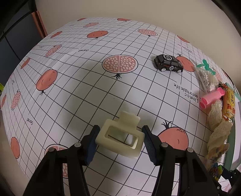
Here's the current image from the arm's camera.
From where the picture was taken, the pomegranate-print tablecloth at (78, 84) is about 6.2 in away.
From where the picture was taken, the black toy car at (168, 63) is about 6.0 in away.
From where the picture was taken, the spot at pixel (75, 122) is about 5.1 in away.
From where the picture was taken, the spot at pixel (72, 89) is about 6.0 in away.
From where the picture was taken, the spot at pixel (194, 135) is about 4.7 in away.
